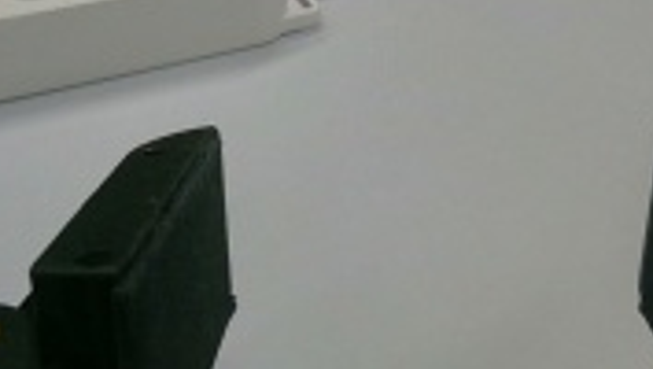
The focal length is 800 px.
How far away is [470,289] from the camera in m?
0.224

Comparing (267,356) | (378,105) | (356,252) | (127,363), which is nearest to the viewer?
(127,363)

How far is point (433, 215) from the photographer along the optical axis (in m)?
0.246

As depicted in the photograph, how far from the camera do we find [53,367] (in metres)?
0.079

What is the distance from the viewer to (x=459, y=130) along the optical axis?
0.276 metres

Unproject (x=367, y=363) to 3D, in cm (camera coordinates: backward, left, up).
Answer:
(-20.6, -1.1, -4.7)

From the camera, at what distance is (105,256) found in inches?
3.15

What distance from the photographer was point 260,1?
11.64 inches

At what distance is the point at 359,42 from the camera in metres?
0.315

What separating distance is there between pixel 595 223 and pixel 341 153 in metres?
0.085

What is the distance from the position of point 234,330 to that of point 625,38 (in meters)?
0.205

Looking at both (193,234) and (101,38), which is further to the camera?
(101,38)

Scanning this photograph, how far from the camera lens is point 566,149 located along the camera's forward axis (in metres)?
0.270

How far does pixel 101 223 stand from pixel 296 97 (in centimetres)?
20.6

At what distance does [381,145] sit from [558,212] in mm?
63

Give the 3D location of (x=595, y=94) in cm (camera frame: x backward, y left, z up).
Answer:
(-29.2, -10.0, 3.3)

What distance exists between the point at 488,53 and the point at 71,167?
159mm

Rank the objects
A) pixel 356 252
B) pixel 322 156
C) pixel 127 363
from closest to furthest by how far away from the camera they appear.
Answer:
1. pixel 127 363
2. pixel 356 252
3. pixel 322 156

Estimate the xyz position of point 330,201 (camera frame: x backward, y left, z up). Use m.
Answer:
(-0.250, -0.002, -0.005)

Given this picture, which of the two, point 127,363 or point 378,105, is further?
point 378,105

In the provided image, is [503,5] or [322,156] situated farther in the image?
[503,5]

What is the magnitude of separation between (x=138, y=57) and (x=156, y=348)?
0.726 ft

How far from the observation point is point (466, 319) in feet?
0.710
